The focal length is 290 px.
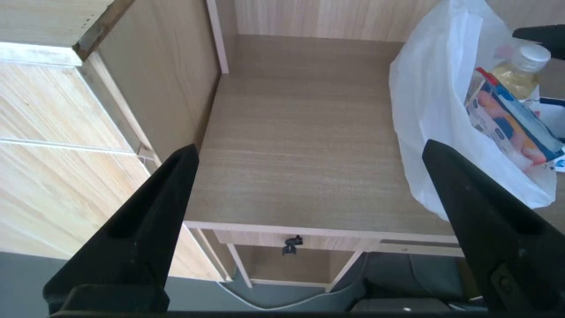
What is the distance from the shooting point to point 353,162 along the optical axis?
1.593ft

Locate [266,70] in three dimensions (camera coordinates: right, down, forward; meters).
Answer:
(-0.025, -0.199, 0.612)

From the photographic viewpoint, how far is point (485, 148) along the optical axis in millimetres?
338

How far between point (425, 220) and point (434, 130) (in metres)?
0.13

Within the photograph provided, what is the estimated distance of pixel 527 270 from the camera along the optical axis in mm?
74

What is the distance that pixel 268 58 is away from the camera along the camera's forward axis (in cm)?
63.3

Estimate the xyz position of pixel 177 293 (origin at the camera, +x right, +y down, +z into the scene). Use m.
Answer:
(-0.347, 0.437, 1.016)

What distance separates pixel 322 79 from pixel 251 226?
0.34 meters

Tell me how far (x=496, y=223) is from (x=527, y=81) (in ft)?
1.45

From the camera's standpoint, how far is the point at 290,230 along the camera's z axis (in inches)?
17.00

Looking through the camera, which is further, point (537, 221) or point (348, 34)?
point (348, 34)

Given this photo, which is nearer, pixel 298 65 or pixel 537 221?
pixel 537 221

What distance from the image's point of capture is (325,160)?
48.8 centimetres

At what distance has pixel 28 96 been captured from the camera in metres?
0.29

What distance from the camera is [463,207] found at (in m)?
0.10

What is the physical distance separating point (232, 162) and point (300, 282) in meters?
0.61

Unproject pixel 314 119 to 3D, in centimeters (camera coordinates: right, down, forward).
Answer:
(6.6, -8.4, 53.8)

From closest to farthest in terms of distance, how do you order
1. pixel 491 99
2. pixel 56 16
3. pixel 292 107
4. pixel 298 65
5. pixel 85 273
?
pixel 85 273 < pixel 56 16 < pixel 491 99 < pixel 292 107 < pixel 298 65

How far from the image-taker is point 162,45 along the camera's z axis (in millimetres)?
375

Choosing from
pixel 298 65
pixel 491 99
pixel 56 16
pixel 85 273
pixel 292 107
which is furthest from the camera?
pixel 298 65

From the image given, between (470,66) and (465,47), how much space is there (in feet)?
0.09

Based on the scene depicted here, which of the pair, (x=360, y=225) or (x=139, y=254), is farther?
(x=360, y=225)

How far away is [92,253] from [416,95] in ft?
1.53
